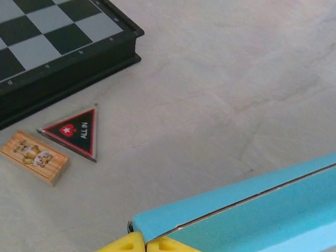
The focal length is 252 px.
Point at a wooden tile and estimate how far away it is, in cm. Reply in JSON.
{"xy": [34, 157], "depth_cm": 23.3}
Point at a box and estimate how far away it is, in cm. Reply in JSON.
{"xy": [264, 204], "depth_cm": 9.9}
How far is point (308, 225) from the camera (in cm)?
9.9
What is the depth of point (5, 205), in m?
0.223
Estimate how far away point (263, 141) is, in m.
0.288
